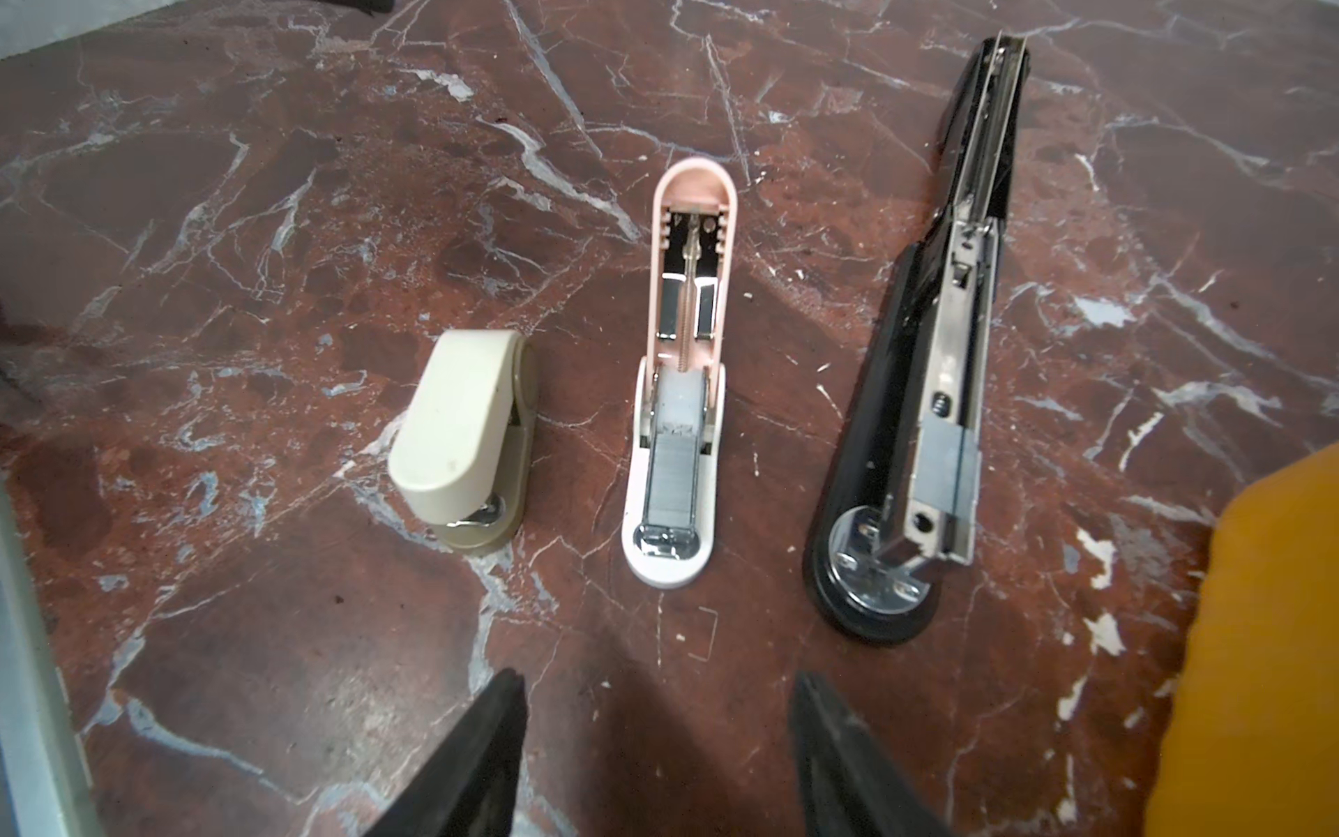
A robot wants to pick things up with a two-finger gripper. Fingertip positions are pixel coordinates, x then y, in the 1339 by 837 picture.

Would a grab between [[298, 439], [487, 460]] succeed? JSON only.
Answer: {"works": false, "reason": "finger_hits_object"}

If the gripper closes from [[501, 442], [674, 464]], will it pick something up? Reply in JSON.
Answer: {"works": false, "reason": "finger_hits_object"}

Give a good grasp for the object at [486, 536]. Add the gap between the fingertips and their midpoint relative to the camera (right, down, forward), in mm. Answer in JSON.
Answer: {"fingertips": [[373, 527], [560, 533]], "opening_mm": 56, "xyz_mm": [-55, 30, 139]}

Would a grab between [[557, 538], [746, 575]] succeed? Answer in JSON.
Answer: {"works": false, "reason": "off_balance"}

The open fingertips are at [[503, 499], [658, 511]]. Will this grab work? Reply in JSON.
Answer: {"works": false, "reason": "finger_hits_object"}

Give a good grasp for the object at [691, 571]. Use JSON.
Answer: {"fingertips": [[603, 432], [752, 446]]}

